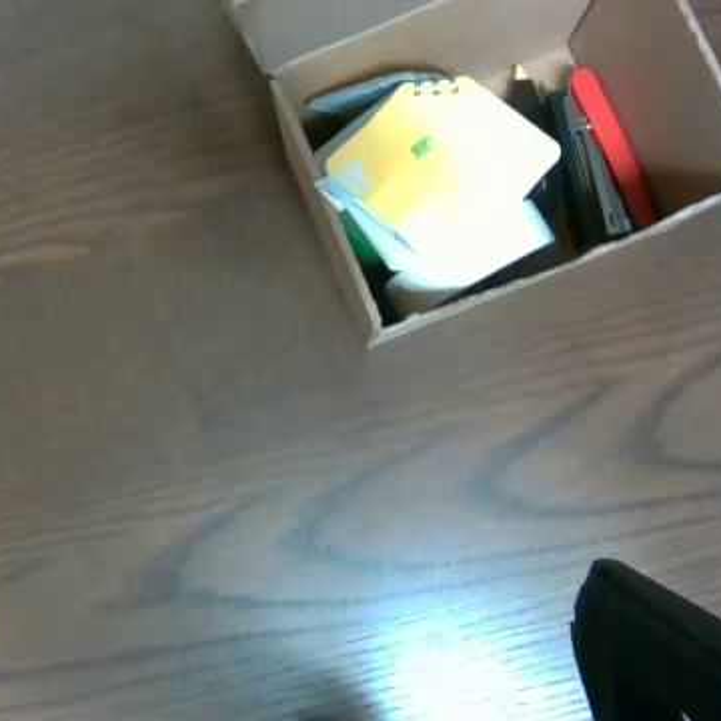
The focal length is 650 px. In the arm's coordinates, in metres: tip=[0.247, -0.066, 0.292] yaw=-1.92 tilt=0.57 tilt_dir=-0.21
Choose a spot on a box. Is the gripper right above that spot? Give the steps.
Box: pixel (327, 43)
Where the gripper would land: (312, 470)
Error right in the picture: about 0.009 m
Error up in the picture: about 0.211 m
Picture right, in the arm's axes = (cos(yaw), sin(yaw)) = (cos(-1.92), sin(-1.92)) = (-0.342, -0.940)
Picture up, in the arm's axes = (-sin(yaw), cos(yaw)) = (0.940, -0.342)
Move = error right * picture right + error up * picture up = 0.009 * (-0.342, -0.940) + 0.211 * (0.940, -0.342) = (0.195, -0.081) m
New position = tip + move = (0.247, -0.066) + (0.195, -0.081) = (0.442, -0.147) m
Length of the move = sqrt(0.195^2 + (-0.081)^2) = 0.211 m
Lined up (within 0.02 m)? 0.211 >= 0.02, so no
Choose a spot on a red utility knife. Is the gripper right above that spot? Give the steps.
Red utility knife: pixel (583, 83)
Where the gripper would land: (312, 470)
Error right in the picture: about 0.158 m
Error up in the picture: about 0.227 m
Picture right, in the arm's axes = (cos(yaw), sin(yaw)) = (cos(-1.92), sin(-1.92)) = (-0.342, -0.940)
Picture up, in the arm's axes = (-sin(yaw), cos(yaw)) = (0.940, -0.342)
Move = error right * picture right + error up * picture up = 0.158 * (-0.342, -0.940) + 0.227 * (0.940, -0.342) = (0.159, -0.226) m
New position = tip + move = (0.247, -0.066) + (0.159, -0.226) = (0.406, -0.292) m
Length of the move = sqrt(0.159^2 + (-0.226)^2) = 0.276 m
Lined up (within 0.02 m)? 0.276 >= 0.02, so no
